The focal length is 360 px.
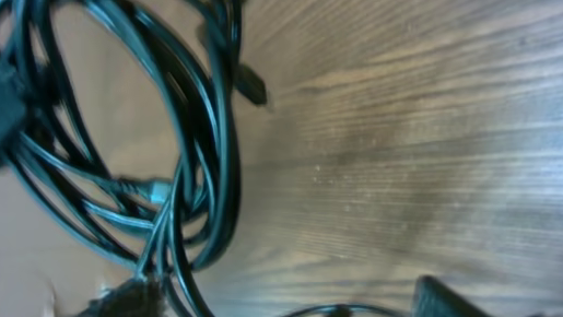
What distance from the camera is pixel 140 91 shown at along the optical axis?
70.8 cm

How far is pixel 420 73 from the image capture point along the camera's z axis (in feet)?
0.827

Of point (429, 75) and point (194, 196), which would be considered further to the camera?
point (429, 75)

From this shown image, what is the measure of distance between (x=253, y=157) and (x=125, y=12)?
1.000ft

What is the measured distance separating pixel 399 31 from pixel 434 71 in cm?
4.6

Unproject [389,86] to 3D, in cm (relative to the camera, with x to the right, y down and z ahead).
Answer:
(8.4, -5.5, 27.1)

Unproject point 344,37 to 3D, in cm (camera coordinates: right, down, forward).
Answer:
(5.5, -10.5, 30.8)

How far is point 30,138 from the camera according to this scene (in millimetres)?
138

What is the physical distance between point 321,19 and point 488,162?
198 millimetres

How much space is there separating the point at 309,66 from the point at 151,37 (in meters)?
0.248

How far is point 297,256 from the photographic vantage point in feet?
1.129

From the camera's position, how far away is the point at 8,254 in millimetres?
732

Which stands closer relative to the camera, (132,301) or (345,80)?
(132,301)

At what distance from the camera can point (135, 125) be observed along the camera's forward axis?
0.724m

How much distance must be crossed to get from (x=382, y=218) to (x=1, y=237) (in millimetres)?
794

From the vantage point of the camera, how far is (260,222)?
39.1 centimetres

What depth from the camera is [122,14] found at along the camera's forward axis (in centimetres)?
10.5

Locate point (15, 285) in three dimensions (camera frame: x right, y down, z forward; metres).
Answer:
(-0.547, 0.263, 0.740)

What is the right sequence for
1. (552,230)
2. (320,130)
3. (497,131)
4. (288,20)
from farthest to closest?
(288,20) → (320,130) → (497,131) → (552,230)

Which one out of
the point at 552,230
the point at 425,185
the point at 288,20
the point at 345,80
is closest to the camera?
the point at 552,230

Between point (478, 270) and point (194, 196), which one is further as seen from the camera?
point (478, 270)

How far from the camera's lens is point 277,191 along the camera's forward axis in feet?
1.218

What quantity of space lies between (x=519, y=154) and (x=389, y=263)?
0.119 m
